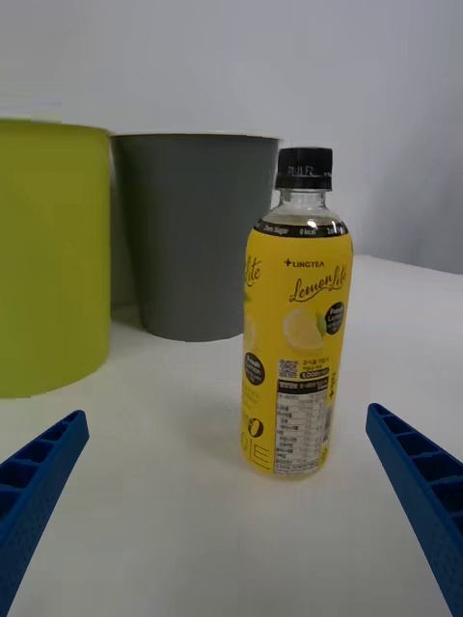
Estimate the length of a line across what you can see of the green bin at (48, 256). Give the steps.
Real span ≈ 23.0 cm
Opposite edges: (55, 123), (55, 388)
Span in the image = 388 − 123 = 265 px
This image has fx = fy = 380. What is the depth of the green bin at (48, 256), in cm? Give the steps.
Distance = focal length × real span / span in the image = 380 × 23.0 / 265 = 33.0 cm
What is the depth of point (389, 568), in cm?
19.8
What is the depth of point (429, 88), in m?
0.840
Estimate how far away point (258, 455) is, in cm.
25.3
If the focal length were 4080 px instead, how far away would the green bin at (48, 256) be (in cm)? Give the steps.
Distance = focal length × real span / span in the image = 4080 × 23.0 / 265 = 354.1 cm
